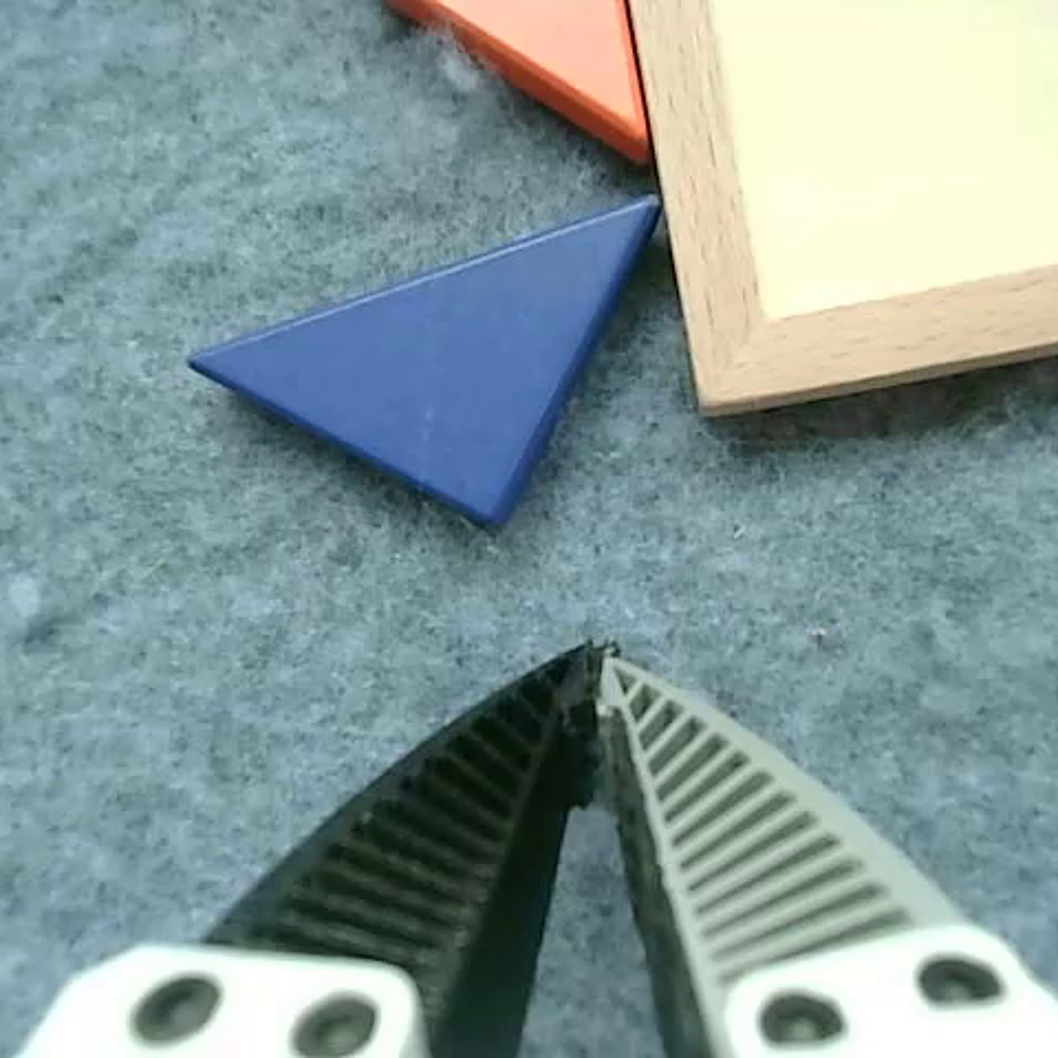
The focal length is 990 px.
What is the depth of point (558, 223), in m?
0.138
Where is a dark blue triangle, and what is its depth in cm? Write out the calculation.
Pixel: (452, 375)
Endpoints: (421, 275), (505, 519)
Size in pixels = sqrt((505 - 421)^2 + (519 - 275)^2) = 258 px
Physical size ≈ 3.3 cm
Distance = focal length * physical size / size in pixels = 990 * 3.3 / 258 = 12.7 cm
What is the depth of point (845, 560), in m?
0.132
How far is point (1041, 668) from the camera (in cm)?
12.9
